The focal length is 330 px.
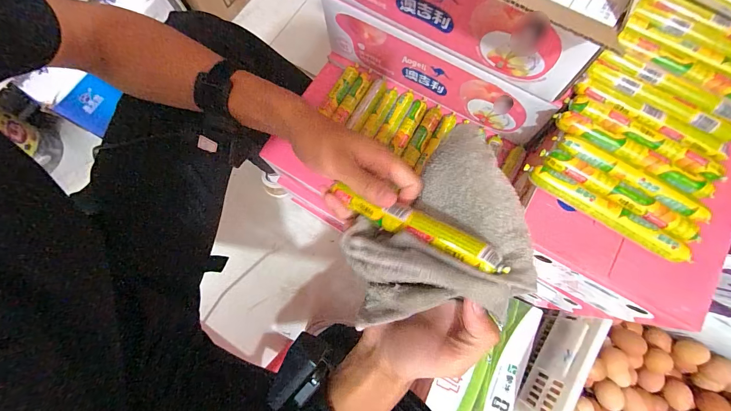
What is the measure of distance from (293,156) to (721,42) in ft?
1.828

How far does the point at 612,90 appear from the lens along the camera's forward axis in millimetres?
367

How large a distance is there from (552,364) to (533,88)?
0.515 metres

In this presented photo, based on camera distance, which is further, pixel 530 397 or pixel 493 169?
pixel 530 397

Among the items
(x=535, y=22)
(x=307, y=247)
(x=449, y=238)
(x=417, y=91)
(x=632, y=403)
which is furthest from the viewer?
(x=307, y=247)

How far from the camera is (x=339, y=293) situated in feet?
2.661

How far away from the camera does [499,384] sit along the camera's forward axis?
631mm

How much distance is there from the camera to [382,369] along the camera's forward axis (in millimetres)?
260

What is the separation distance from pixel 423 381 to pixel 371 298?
392 mm

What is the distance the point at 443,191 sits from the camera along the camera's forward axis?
0.277 meters

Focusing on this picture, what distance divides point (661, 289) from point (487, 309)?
0.256 metres

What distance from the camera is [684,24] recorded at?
380 millimetres

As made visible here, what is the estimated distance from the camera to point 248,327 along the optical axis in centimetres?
79.0

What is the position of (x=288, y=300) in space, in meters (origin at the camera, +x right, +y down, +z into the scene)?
(-0.192, 0.238, 0.815)

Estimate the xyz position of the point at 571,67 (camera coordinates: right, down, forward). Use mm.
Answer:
(208, -139, 329)

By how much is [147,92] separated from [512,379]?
753mm

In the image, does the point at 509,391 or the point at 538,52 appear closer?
the point at 538,52

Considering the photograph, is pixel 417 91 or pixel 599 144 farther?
pixel 417 91

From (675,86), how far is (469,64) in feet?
0.740

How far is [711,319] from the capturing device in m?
0.527

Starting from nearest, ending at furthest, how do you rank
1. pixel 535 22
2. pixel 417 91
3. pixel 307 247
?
pixel 535 22 → pixel 417 91 → pixel 307 247

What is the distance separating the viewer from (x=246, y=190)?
0.867 m

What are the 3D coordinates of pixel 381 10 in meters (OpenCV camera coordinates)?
(0.021, -0.246, 0.411)
